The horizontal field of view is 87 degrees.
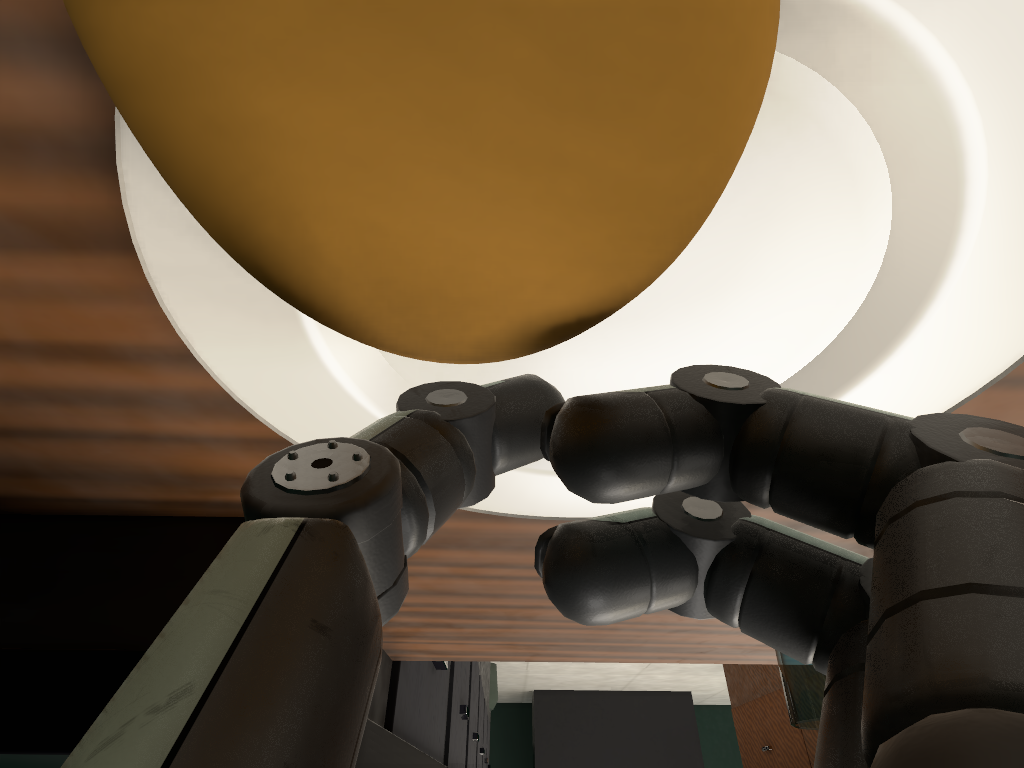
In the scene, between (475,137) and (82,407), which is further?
(82,407)

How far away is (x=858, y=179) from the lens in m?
0.135

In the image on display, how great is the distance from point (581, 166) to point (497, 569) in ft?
1.143

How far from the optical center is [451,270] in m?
0.078

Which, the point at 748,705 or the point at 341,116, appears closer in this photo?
the point at 341,116

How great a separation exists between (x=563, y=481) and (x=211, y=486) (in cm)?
24.8

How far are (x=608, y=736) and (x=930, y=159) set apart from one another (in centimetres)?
623.1

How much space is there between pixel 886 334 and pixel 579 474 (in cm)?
13.3

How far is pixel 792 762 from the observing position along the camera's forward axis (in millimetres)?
3048

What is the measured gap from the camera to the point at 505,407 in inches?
5.28

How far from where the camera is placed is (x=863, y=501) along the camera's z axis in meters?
0.087

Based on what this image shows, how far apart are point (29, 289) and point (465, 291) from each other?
6.87 inches

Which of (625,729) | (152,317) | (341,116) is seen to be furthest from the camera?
(625,729)

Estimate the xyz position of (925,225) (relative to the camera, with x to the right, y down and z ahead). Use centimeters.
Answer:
(10.7, -4.1, 14.0)

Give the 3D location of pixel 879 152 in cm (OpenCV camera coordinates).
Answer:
(8.8, -5.5, 12.9)

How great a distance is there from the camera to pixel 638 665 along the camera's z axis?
14.673ft

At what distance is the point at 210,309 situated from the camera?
0.156 metres

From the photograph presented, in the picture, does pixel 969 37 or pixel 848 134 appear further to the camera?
pixel 848 134

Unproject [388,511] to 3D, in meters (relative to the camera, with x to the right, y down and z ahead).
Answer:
(-0.021, 0.022, 0.093)

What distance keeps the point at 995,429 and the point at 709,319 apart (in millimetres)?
93

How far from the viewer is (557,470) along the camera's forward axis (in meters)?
0.100

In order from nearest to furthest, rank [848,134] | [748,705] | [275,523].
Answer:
[275,523] < [848,134] < [748,705]

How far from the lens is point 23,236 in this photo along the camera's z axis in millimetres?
157
